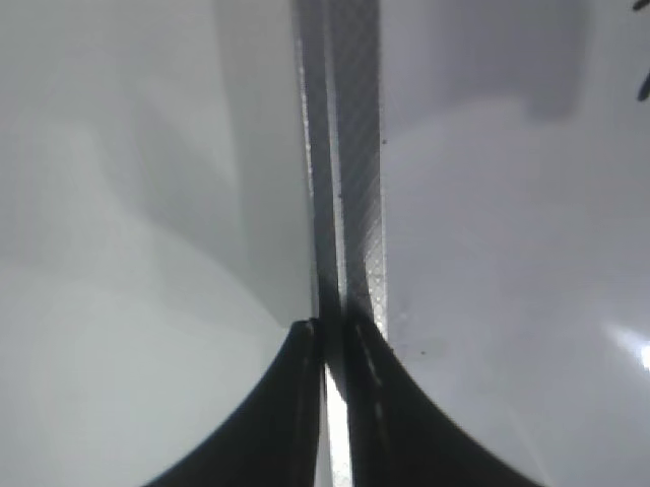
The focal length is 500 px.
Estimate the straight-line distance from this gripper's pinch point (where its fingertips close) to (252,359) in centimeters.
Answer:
2.4

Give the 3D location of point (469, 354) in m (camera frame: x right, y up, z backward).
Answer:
(0.036, -0.032, -0.126)

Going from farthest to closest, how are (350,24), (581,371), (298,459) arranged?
1. (581,371)
2. (350,24)
3. (298,459)

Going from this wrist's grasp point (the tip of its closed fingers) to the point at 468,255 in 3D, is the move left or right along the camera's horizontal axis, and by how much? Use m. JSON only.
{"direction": "right", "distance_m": 0.031}

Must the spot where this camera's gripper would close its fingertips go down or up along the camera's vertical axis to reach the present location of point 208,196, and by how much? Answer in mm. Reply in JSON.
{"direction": "up", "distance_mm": 39}

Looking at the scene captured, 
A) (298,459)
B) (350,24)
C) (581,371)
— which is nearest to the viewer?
(298,459)

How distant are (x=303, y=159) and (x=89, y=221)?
52mm

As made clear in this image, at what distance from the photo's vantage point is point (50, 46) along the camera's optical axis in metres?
0.103

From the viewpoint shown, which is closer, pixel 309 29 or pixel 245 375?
pixel 309 29

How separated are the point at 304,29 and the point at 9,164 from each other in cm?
7.1

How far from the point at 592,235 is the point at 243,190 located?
0.082 m

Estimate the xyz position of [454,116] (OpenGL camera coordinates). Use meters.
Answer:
(0.027, 0.023, -0.104)

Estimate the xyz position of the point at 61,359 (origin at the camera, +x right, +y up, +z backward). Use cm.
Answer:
(-6.7, -3.4, -12.7)

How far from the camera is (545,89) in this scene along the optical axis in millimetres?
104

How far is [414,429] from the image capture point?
74mm

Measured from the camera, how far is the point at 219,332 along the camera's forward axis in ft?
0.420

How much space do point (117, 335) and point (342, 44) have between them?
89 millimetres

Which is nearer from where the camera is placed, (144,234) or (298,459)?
(298,459)

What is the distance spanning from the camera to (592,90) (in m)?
0.105

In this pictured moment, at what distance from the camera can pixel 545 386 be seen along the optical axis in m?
0.132

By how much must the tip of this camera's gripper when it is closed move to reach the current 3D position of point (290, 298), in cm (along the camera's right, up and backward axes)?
(-1.1, 1.4, -0.5)

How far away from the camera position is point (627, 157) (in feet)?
0.363

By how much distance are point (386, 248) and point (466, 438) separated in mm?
48

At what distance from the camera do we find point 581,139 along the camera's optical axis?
0.354 feet

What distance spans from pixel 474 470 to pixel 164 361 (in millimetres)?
90

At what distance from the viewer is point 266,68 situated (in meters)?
0.102
